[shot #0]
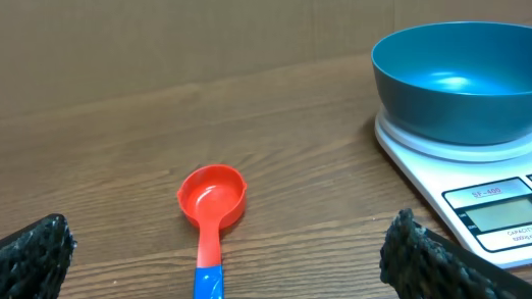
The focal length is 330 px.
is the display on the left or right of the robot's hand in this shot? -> Right
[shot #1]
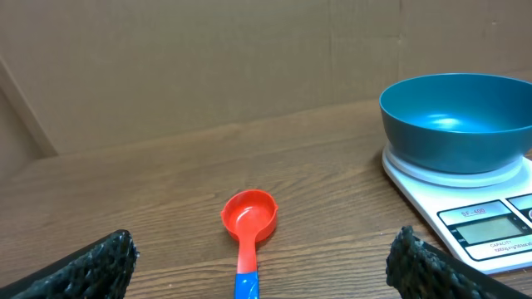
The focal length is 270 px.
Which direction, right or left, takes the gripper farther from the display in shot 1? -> Left
